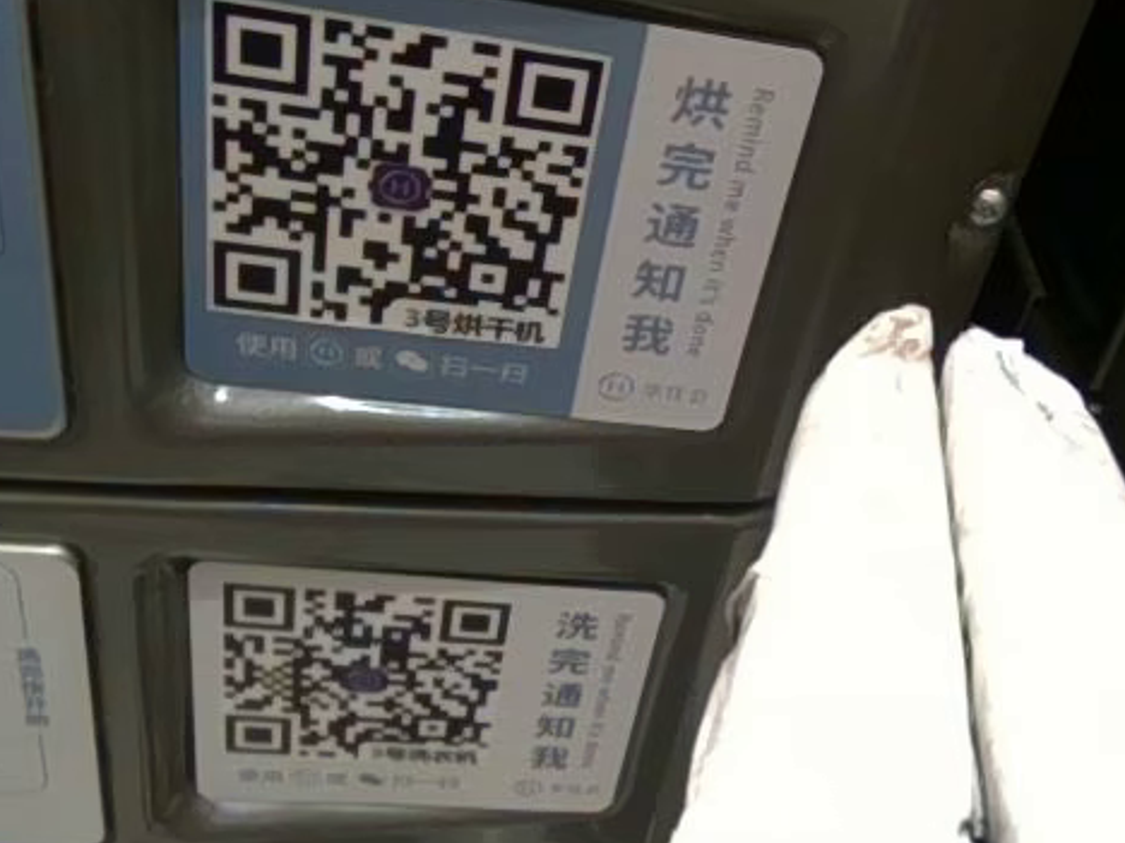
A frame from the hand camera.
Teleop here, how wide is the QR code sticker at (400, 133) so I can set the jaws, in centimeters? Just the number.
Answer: 6.1
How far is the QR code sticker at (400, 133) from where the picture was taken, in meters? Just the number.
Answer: 0.256
